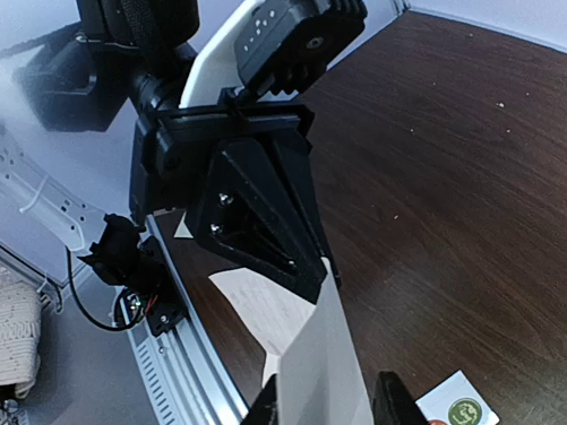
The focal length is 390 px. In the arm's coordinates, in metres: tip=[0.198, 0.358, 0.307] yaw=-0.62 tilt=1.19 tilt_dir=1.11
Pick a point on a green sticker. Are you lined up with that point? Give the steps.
Green sticker: pixel (465, 412)
Spot straight below the gripper: (332, 391)
Offset right in the image ≈ 0.015 m
Offset up in the image ≈ 0.027 m, after correcting for the viewing angle (in raw pixels, the point is below the landing spot)
Image right, in the arm's axes = (cos(yaw), sin(yaw)) = (cos(-0.62), sin(-0.62)) = (0.814, -0.581)
Image up, in the arm's axes = (-sin(yaw), cos(yaw)) = (0.581, 0.814)
Move = offset right · image right + offset up · image up = 0.015 · (0.814, -0.581) + 0.027 · (0.581, 0.814) = (0.028, 0.013) m
Goal = tip + move = (0.198, 0.358) + (0.028, 0.013) = (0.226, 0.371) m
Distance to move = √(0.028² + 0.013²) = 0.031 m
Lined up (within 0.02 m)? 0.031 ≥ 0.02, so no
